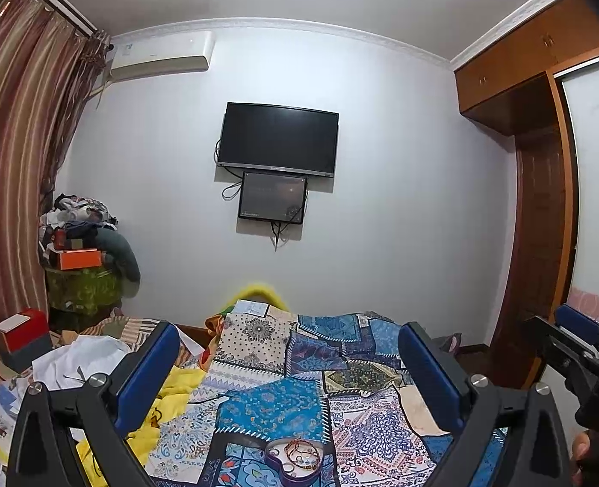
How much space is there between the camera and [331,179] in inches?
65.65

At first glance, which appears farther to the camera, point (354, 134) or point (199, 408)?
point (354, 134)

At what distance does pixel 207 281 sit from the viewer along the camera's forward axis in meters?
1.664

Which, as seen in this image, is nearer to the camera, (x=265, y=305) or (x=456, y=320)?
(x=265, y=305)

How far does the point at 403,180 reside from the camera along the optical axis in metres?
1.705

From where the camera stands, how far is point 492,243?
5.952ft

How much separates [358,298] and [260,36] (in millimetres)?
2088

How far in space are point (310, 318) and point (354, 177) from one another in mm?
1004

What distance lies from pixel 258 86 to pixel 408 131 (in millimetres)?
1106

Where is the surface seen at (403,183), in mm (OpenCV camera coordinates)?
(727, -421, 1706)

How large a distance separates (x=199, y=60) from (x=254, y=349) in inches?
72.65

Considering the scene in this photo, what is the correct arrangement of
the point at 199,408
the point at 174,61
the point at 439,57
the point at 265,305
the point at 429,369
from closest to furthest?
the point at 429,369, the point at 199,408, the point at 265,305, the point at 174,61, the point at 439,57

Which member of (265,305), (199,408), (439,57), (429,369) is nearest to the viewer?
(429,369)

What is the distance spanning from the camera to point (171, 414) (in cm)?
44.6

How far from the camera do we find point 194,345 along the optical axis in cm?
103.3

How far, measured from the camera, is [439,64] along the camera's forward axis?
1651 millimetres

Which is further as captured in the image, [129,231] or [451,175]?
[451,175]

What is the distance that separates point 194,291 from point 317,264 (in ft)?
2.788

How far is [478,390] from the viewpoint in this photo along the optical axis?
0.210 ft

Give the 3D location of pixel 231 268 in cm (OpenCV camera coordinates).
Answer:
(-44.2, 16.2, 167.1)

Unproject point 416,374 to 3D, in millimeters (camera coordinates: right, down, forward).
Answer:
(53, 58, 99)

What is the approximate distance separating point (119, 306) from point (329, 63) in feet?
7.703

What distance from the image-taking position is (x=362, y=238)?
171.9 cm
